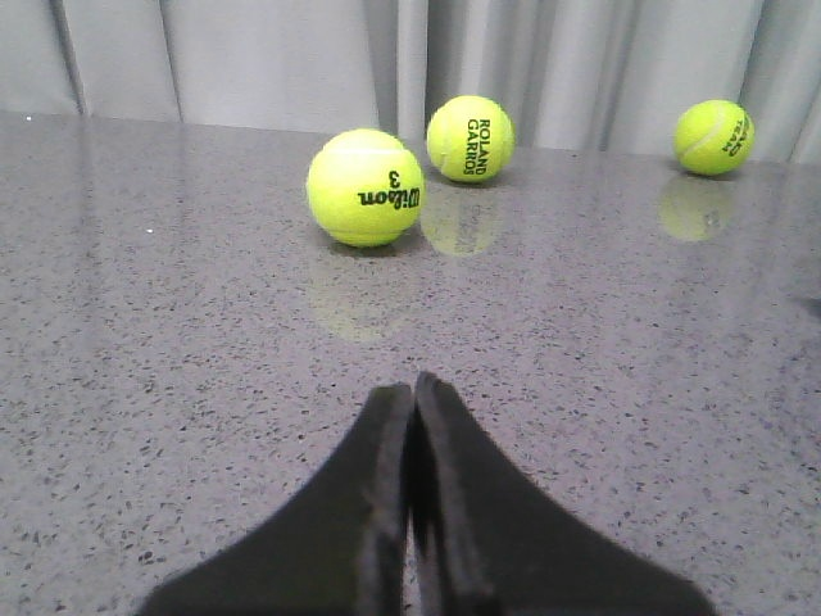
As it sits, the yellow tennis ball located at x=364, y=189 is 6 cm tall.
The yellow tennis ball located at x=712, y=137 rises 6 cm from the countertop.
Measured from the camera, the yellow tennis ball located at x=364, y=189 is 34 cm away.
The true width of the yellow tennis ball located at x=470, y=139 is 6 cm.
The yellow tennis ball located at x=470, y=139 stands 6 cm high.
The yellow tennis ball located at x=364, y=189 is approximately 6 cm in width.
